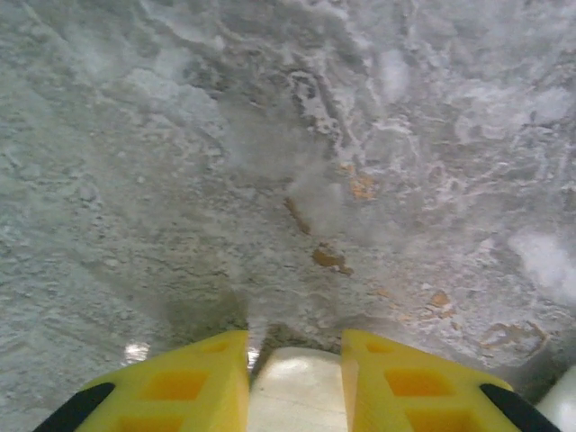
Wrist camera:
Prompt: What depth would a depth sensor at the camera report for point <265, 386>?
Response: Roughly 9.6 centimeters.

Prompt: Tell me the distance from the viewpoint to point <284, 67>.
Response: Roughly 7.4 centimeters.

Prompt: Let me know the depth of point <409, 90>.
Response: Roughly 7.8 centimeters.

Prompt: Give the 3D distance separating point <222, 286> and point <70, 256>.
Response: Roughly 3.5 centimeters.

Prompt: Could you work out the distance between point <199, 26> and point <353, 278>?
Response: Roughly 6.7 centimeters.

